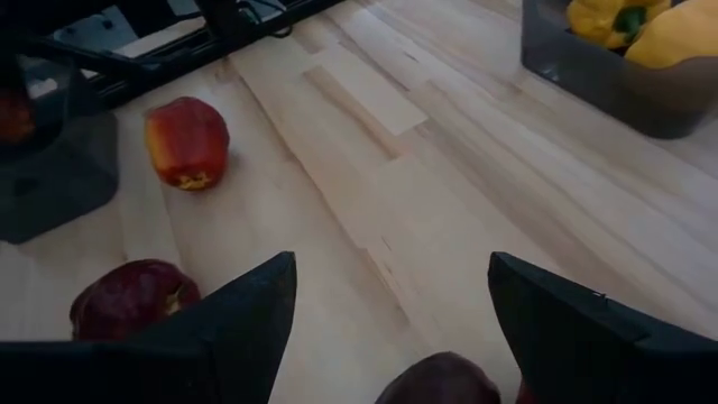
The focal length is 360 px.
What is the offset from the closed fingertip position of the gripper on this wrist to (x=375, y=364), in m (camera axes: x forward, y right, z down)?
(0.133, -0.001, 0.087)

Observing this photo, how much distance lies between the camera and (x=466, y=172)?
0.32 meters

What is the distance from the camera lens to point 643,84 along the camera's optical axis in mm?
289

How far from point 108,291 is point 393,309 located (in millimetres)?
194

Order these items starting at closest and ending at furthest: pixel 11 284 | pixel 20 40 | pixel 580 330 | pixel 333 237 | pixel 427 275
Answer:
pixel 580 330
pixel 427 275
pixel 333 237
pixel 11 284
pixel 20 40

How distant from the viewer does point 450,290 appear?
26.3cm

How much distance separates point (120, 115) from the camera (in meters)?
0.48

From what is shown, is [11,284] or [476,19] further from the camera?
[476,19]

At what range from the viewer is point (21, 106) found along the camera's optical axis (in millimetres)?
329

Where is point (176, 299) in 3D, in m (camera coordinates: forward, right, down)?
(0.257, -0.131, 0.066)

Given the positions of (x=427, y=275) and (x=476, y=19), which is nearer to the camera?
(x=427, y=275)

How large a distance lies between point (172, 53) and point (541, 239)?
0.54m

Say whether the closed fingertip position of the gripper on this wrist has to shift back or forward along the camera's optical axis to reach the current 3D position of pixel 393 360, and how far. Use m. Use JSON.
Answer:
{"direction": "forward", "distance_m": 0.132}

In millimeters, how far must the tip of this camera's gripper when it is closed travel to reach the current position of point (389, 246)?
185

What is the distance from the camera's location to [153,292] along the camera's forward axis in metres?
0.25

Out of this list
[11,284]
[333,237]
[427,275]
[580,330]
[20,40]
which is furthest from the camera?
[20,40]

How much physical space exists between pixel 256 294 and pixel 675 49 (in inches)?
13.63

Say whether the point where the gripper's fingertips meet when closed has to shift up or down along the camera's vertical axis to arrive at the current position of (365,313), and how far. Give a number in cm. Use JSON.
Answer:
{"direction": "down", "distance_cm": 6.0}

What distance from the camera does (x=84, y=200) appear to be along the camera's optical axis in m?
0.37

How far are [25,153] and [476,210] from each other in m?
0.41

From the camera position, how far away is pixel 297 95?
43.6 cm

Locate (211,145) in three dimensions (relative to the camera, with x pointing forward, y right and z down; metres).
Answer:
(0.343, -0.141, -0.057)

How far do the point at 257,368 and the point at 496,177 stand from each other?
281mm

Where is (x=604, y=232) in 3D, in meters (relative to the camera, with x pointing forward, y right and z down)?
(0.268, 0.180, 0.020)

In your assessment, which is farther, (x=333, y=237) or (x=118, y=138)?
(x=118, y=138)

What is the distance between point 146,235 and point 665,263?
428mm

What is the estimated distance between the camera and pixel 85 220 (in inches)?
14.77
